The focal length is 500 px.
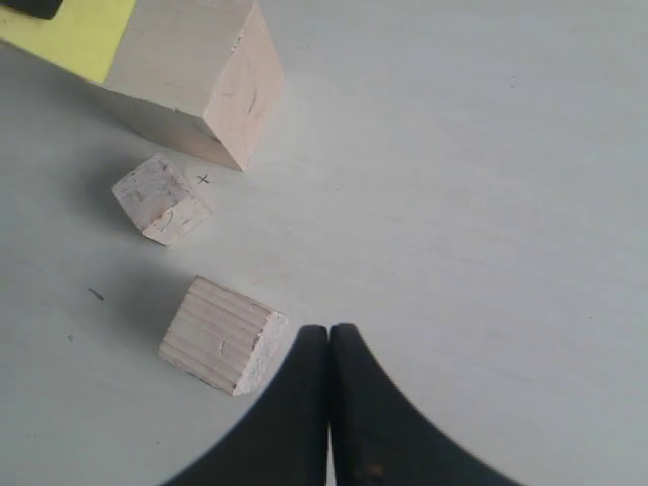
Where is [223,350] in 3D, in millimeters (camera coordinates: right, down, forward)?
(-54, 69, 272)

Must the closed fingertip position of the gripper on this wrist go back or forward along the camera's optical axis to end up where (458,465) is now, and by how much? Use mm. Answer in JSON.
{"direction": "back", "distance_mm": 56}

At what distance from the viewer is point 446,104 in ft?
1.13

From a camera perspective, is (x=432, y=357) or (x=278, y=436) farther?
(x=432, y=357)

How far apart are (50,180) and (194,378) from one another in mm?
185

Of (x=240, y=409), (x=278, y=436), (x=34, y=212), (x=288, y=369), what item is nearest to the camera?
(x=278, y=436)

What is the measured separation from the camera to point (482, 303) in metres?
0.31

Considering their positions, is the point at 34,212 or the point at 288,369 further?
the point at 34,212

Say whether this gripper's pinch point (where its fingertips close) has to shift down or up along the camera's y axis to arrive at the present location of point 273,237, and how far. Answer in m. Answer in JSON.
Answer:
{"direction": "up", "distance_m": 0.024}

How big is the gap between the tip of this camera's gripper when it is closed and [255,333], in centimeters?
15.8

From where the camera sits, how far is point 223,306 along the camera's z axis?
0.28m

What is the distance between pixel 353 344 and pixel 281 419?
0.03 m

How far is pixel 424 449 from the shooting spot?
6.9cm

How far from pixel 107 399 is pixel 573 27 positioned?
398mm

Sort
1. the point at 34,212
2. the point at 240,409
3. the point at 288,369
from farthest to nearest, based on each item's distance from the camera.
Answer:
the point at 34,212, the point at 240,409, the point at 288,369

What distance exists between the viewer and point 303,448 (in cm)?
6.9

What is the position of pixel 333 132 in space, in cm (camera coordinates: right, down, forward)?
(0.8, -6.4, 35.1)

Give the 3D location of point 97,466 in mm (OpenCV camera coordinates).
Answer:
(-140, 151, 313)

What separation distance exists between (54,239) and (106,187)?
0.169 feet

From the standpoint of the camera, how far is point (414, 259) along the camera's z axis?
31.9cm

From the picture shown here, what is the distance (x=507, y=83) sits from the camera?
343mm

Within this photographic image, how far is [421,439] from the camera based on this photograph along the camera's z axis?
7.1 cm

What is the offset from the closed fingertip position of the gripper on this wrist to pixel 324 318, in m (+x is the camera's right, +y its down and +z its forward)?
(0.000, 0.027, 0.197)

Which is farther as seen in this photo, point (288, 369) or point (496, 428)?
point (496, 428)

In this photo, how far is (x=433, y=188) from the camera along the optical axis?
330 mm

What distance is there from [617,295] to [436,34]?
20.9cm

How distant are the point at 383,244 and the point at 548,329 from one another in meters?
0.11
